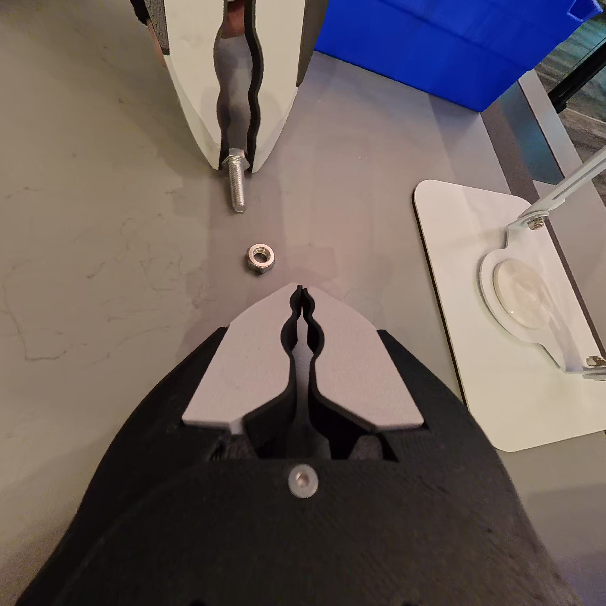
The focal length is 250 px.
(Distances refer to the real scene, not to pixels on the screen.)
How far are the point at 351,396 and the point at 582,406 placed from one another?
0.840 feet

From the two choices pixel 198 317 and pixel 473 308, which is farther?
pixel 473 308

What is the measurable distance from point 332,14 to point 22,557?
15.55 inches

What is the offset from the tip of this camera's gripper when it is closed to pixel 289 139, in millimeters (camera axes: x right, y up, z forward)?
(-12, 124, 61)

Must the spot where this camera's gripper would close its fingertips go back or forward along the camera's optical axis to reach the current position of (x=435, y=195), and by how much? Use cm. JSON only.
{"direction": "forward", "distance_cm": 8.9}

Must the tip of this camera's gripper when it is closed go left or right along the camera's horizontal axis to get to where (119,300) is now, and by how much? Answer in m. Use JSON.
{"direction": "left", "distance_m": 0.097}

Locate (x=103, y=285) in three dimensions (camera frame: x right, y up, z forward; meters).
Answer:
(-0.104, 0.009, 0.133)

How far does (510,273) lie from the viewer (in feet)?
0.713

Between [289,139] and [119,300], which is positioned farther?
[289,139]

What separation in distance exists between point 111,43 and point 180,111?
69 millimetres

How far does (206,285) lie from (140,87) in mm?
154

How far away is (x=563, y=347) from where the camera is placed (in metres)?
0.213

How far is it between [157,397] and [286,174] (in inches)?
6.96

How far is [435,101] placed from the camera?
0.961ft

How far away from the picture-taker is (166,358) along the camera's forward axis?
131 mm

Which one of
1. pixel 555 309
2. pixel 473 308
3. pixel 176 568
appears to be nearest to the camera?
pixel 176 568

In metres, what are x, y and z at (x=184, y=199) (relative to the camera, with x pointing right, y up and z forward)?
(-0.075, 0.066, 0.162)

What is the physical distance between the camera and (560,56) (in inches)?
112.99

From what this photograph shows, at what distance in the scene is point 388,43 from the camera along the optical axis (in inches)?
9.63

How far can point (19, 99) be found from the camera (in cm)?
14.9

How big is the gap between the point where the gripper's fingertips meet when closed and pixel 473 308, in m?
0.148

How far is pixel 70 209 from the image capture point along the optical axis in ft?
0.458

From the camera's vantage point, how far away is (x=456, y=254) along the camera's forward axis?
0.714 ft

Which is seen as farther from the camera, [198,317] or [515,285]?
[515,285]

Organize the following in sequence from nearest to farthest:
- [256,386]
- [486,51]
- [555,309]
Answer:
[256,386]
[555,309]
[486,51]

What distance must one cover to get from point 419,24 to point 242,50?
161 millimetres

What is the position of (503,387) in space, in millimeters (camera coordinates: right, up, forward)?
(147, -62, 187)
